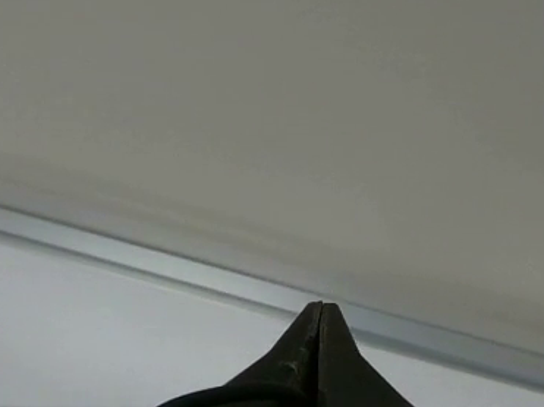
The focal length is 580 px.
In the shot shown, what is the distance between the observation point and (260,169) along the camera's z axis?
386 millimetres

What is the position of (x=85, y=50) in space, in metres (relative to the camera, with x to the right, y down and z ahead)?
(-0.107, -0.089, 0.357)

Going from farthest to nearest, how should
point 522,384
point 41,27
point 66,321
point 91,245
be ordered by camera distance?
1. point 91,245
2. point 66,321
3. point 522,384
4. point 41,27

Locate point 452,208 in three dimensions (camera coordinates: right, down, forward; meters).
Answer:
(0.115, 0.003, 0.358)

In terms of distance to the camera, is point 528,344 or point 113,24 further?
point 528,344

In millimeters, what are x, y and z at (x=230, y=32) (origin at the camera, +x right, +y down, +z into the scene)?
(-21, -90, 314)

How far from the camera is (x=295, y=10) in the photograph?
11.53 inches

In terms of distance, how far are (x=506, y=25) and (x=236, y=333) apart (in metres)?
0.30

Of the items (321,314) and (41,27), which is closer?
(321,314)

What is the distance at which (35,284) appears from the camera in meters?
0.48

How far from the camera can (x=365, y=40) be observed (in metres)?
0.29

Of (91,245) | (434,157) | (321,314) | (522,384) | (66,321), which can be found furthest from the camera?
(91,245)

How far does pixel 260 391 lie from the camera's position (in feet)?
0.28

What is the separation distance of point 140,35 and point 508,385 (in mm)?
359

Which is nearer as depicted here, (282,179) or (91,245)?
(282,179)

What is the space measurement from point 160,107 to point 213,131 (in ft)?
0.11

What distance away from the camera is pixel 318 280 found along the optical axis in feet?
1.53

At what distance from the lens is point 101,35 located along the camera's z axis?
1.127ft

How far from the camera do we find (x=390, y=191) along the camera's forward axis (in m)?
0.36

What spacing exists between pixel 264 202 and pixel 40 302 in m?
0.20

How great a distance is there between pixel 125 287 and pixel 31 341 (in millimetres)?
78

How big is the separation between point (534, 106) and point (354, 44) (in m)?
0.10

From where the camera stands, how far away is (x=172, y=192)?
436 mm
